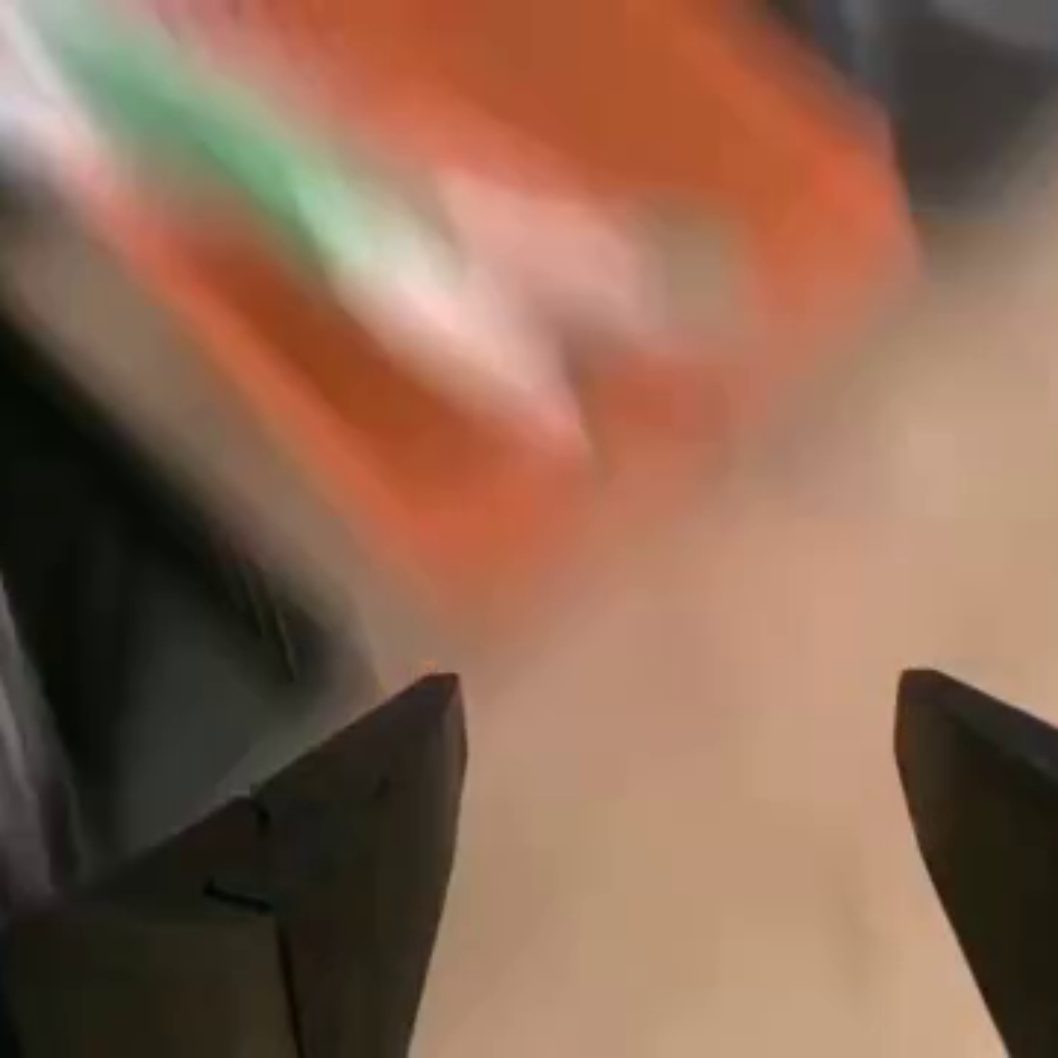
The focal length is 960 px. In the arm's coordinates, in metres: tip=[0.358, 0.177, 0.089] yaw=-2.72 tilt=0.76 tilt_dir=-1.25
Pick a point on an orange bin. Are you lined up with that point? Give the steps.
Orange bin: pixel (274, 177)
Where the gripper would land, going straight down: (595, 810)
Offset right in the image: about -0.062 m
Offset up in the image: about 0.098 m
Image right, in the arm's axes = (cos(yaw), sin(yaw)) = (cos(-2.72), sin(-2.72)) = (-0.912, -0.409)
Image up, in the arm's axes = (-sin(yaw), cos(yaw)) = (0.409, -0.912)
Move = offset right * image right + offset up * image up = -0.062 * (-0.912, -0.409) + 0.098 * (0.409, -0.912) = (0.097, -0.064) m
Target = tip + move = (0.358, 0.177) + (0.097, -0.064) = (0.455, 0.113) m
Length of the move = sqrt(0.097^2 + (-0.064)^2) = 0.116 m
Lined up (within 0.02 m)? 0.116 >= 0.02, so no
